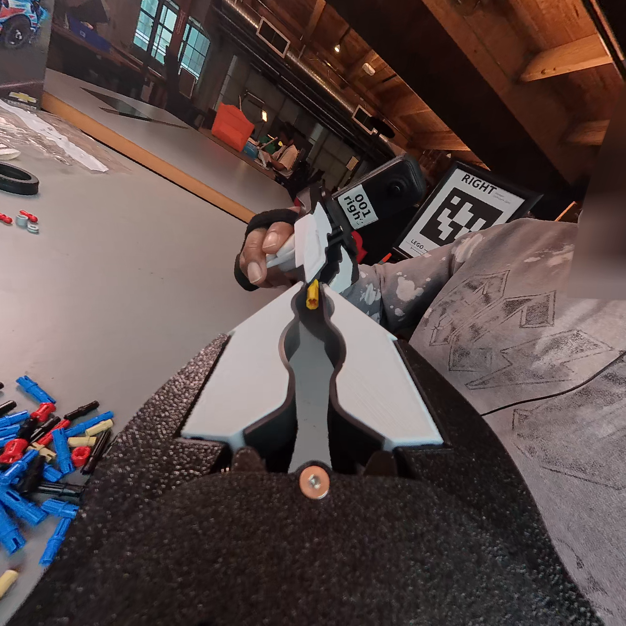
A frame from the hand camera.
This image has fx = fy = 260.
Of the grey table located at (x=111, y=271) and point (x=562, y=30), which lies nearer to the camera?
The grey table located at (x=111, y=271) is nearer the lens.
Which is nearer to the camera, would you say: point (x=284, y=20) or the small yellow peg located at (x=312, y=298)?
The small yellow peg located at (x=312, y=298) is the nearer one.
I'd like to know which is nearer the camera: point (x=306, y=46) or point (x=30, y=414).
Point (x=30, y=414) is the nearer one.
